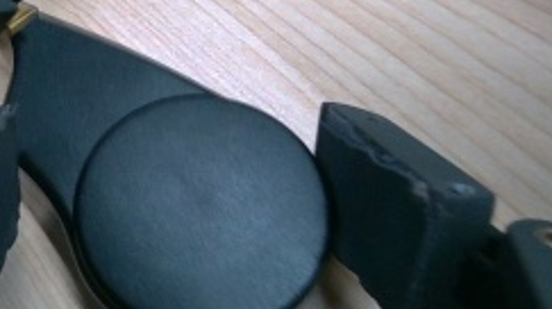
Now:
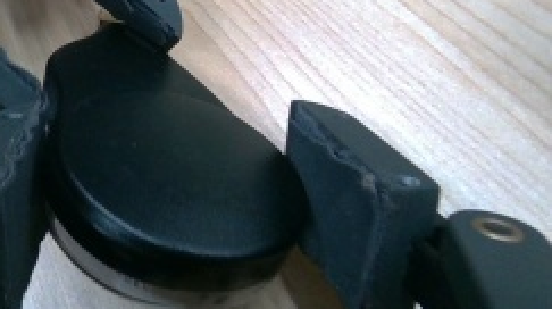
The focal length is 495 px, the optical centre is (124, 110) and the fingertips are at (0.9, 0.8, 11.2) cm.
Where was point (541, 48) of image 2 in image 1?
[364, 70]
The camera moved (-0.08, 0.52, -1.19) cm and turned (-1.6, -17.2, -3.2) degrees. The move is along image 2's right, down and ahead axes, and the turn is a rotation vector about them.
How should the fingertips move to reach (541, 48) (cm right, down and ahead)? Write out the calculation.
Same point in image 1: (364, 70)
Lens distortion: too large to triangulate
Depth by eye ≈ 11.0 cm
Right of the camera = (x − centre x) × depth / focal length = (541 − 124) × 11.0 / 495 = 9.3 cm
Down from the camera = (y − centre y) × depth / focal length = (48 − 110) × 11.0 / 495 = -1.4 cm
From the fingertips = (right, down, depth) − fingertips = (9.3, -1.4, 11.0) − (0.9, 0.8, 11.2) = (8.4, -2.2, -0.2) cm
Would closing now pinch that exact spot? no
